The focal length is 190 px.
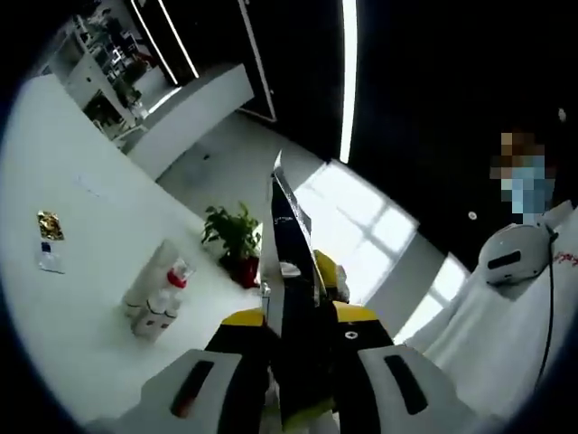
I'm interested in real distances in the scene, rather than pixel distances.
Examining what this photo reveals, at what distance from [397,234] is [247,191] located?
2315 mm

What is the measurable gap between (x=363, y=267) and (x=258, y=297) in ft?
5.456

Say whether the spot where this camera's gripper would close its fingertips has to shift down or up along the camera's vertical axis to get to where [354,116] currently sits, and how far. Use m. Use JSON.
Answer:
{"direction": "up", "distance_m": 1.180}

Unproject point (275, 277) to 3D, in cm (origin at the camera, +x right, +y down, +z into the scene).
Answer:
(-1.0, 3.3, 10.1)

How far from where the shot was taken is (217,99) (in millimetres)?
2415

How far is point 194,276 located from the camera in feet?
2.065

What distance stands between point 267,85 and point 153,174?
2.326 meters

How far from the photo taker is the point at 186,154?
10.609 ft

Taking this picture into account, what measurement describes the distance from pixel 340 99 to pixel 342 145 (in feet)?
2.243

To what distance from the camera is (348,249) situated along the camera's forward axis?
2.450 meters

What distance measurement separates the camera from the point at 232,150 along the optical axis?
10.424 ft

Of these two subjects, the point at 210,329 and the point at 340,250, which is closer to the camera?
the point at 210,329

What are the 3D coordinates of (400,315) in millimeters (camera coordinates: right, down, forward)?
(1419, 1296, 2000)

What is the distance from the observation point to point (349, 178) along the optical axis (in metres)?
2.813

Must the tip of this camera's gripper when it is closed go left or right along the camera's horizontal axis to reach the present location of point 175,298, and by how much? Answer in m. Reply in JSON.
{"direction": "left", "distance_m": 0.185}

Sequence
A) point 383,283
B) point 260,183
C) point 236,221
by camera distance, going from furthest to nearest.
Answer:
1. point 260,183
2. point 383,283
3. point 236,221

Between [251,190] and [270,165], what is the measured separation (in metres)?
0.527

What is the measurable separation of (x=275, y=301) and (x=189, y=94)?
3.096 meters

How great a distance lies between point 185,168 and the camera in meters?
3.117

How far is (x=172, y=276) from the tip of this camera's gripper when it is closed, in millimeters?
257

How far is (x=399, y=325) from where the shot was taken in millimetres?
1948

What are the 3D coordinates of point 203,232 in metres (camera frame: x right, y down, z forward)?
(-0.661, 0.117, 1.303)

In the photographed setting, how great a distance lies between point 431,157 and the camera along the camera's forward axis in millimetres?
1797

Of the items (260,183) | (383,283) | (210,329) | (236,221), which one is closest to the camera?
(210,329)

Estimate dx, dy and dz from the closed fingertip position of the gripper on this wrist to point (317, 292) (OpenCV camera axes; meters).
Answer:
(0.015, -0.010, -0.029)

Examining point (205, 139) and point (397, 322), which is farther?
point (205, 139)

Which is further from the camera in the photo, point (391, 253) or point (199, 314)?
point (391, 253)
